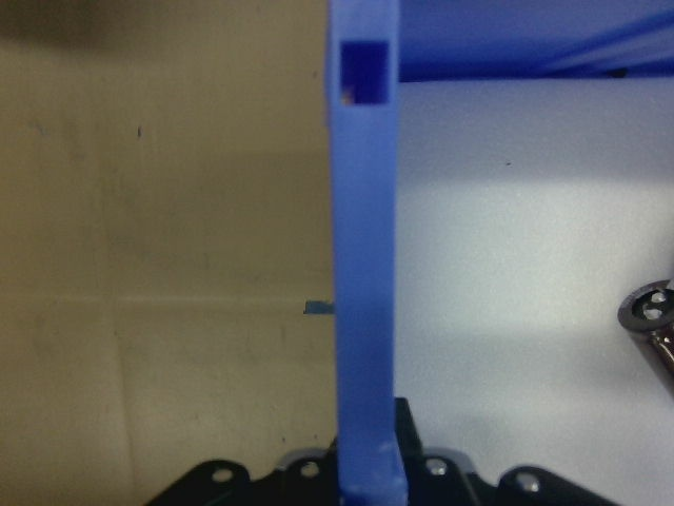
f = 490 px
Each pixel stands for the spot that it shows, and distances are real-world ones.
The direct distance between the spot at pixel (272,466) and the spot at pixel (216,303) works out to 13.8 centimeters.
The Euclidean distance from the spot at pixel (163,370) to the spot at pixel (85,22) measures 22.7 centimeters.
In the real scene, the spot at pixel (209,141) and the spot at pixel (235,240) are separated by 6.4 centimeters, point to point.
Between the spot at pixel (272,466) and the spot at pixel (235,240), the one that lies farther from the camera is the spot at pixel (272,466).
